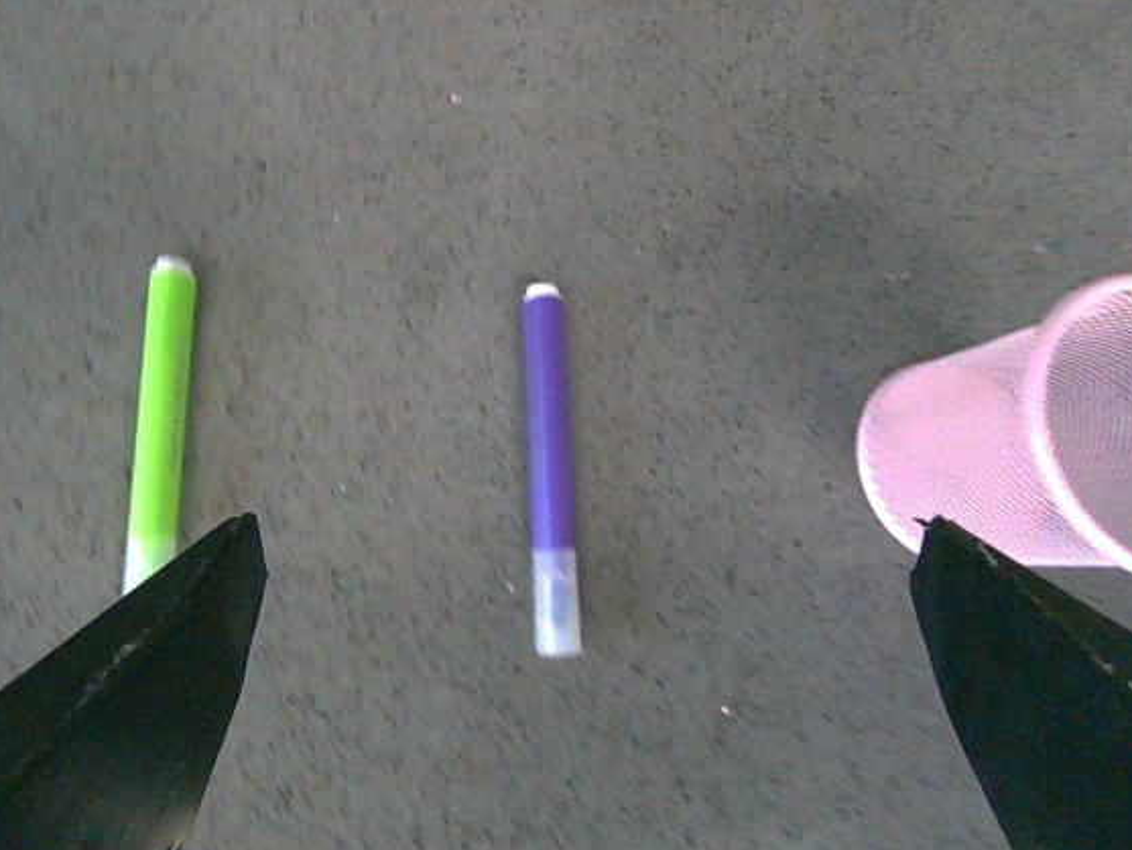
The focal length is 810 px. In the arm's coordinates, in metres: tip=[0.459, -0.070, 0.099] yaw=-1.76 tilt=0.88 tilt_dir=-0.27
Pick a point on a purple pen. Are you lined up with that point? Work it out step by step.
Purple pen: at (551, 428)
Spot straight below the gripper: (469, 633)
Offset right in the image ≈ 0.026 m
Offset up in the image ≈ 0.070 m
Image right, in the arm's axes = (cos(yaw), sin(yaw)) = (cos(-1.76), sin(-1.76)) = (-0.188, -0.982)
Image up, in the arm's axes = (-sin(yaw), cos(yaw)) = (0.982, -0.188)
Move = offset right × image right + offset up × image up = 0.026 × (-0.188, -0.982) + 0.070 × (0.982, -0.188) = (0.064, -0.039) m
New position = tip + move = (0.459, -0.070) + (0.064, -0.039) = (0.523, -0.109) m
Distance to move = √(0.064² + (-0.039)²) = 0.075 m
Lined up (within 0.02 m)? 0.075 ≥ 0.02, so no
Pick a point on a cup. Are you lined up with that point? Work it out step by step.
Cup: at (996, 448)
Spot straight below the gripper: (469, 633)
Offset right in the image ≈ 0.151 m
Offset up in the image ≈ 0.051 m
Image right, in the arm's axes = (cos(yaw), sin(yaw)) = (cos(-1.76), sin(-1.76)) = (-0.188, -0.982)
Image up, in the arm's axes = (-sin(yaw), cos(yaw)) = (0.982, -0.188)
Move = offset right × image right + offset up × image up = 0.151 × (-0.188, -0.982) + 0.051 × (0.982, -0.188) = (0.022, -0.158) m
New position = tip + move = (0.459, -0.070) + (0.022, -0.158) = (0.481, -0.228) m
Distance to move = √(0.022² + (-0.158)²) = 0.160 m
Lined up (within 0.02 m)? 0.160 ≥ 0.02, so no
